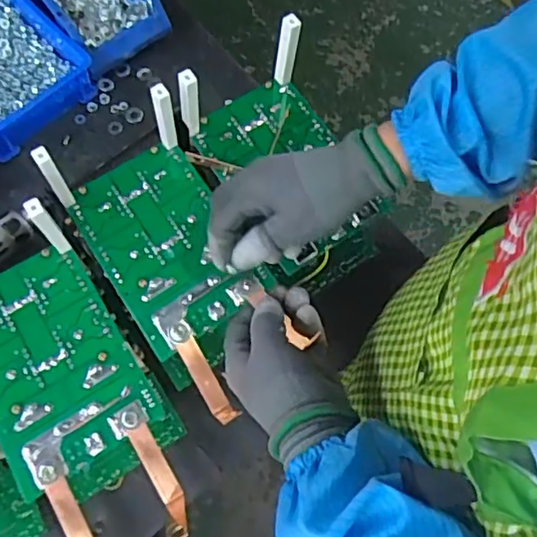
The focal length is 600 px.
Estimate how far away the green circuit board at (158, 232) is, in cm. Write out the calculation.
Edges: (156, 84), (226, 423)
True span ≈ 26.7 cm
Span in the image = sqrt((226 - 156)^2 + (423 - 84)^2) = 346 px
Depth = focal length * true span / span in the image = 600 * 26.7 / 346 = 46.3 cm
